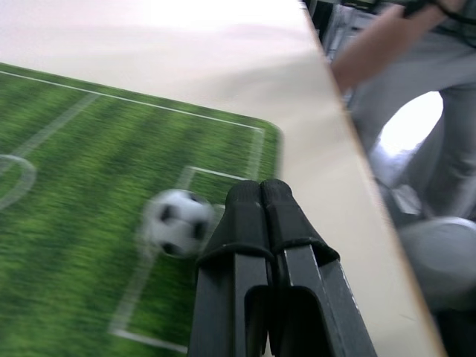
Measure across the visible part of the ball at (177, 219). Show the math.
True span ≈ 2.3 cm
Edge pixels: (160, 250), (192, 193)
Apparent span = √((192 - 160)² + (250 - 193)²) = 65 px
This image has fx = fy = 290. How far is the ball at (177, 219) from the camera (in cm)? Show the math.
Distance from the camera = focal length · true span / apparent span = 290 · 2.3 / 65 = 10.3 cm
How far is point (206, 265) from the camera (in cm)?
6.4
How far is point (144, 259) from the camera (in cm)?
10.2
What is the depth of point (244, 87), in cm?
22.4
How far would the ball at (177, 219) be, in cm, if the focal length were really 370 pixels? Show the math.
Distance from the camera = focal length · true span / apparent span = 370 · 2.3 / 65 = 13.1 cm
